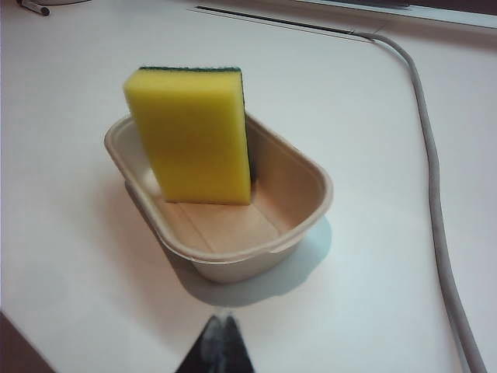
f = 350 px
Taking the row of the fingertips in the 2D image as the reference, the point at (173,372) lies below it.
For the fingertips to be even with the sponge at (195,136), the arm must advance 153 millimeters.
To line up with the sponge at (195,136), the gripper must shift left.
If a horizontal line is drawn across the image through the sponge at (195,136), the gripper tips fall below it.
